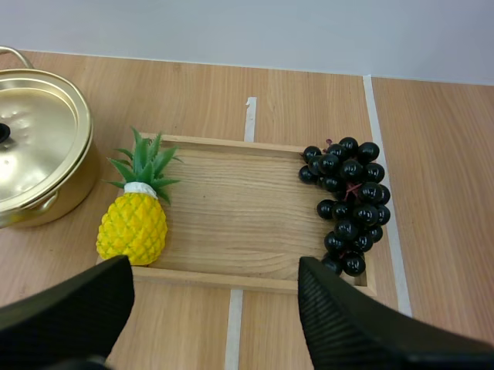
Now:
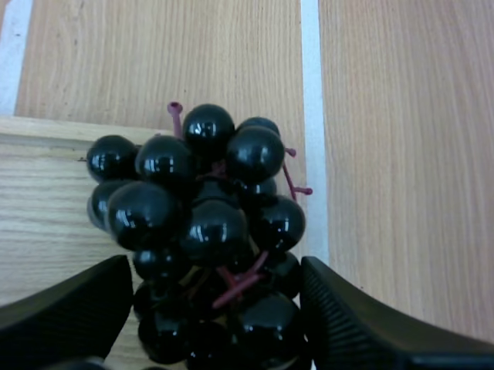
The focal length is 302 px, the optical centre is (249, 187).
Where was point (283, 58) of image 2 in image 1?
[361, 125]
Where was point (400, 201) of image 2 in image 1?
[428, 185]
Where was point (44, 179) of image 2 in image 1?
[270, 168]
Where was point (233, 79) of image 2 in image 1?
[340, 133]
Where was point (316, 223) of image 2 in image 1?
hidden
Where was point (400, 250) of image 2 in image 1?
[431, 206]
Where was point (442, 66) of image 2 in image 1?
[442, 126]
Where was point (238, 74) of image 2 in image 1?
[342, 131]
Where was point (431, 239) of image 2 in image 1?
[447, 202]
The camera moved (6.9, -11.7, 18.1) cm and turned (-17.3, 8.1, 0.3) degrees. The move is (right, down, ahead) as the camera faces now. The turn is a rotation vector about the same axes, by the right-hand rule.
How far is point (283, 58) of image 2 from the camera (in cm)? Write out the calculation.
In image 1: (361, 125)
Lens distortion: small
With the camera's turn undone = (361, 125) rotated by (17.3, -8.1, -0.3) degrees = (324, 25)
Shift in x = 324 - 283 = 41 px
Pixels from centre = 324 - 249 = 75 px
Depth = (focal length * move right - pixels from centre * move ahead) / shift = (302 * 6.9 - 75 * 18.1) / 41 = (2083.8 - 1357.5) / 41 = 726.3 / 41 = 17.7 cm
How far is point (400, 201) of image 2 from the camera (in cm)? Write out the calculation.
In image 1: (428, 185)
Lens distortion: small
With the camera's turn undone = (428, 185) rotated by (17.3, -8.1, -0.3) degrees = (381, 93)
Shift in y = 93 - 201 = -108 px
Pixels from centre = 93 - 187 = -94 px
Depth = (focal length * move down - pixels from centre * move ahead) / shift = (302 * (-11.7) - (-94) * 18.1) / (-108) = (-3533.4 - (-1701.4)) / (-108) = -1832 / (-108) = 17.0 cm
